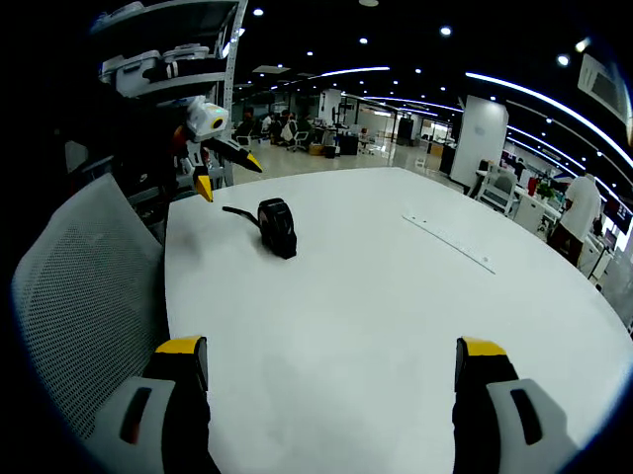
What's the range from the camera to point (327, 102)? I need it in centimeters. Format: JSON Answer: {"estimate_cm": 563.6}
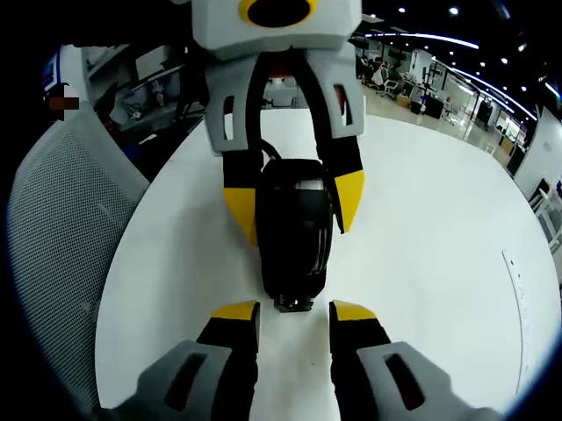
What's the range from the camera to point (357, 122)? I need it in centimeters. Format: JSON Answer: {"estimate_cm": 9.9}
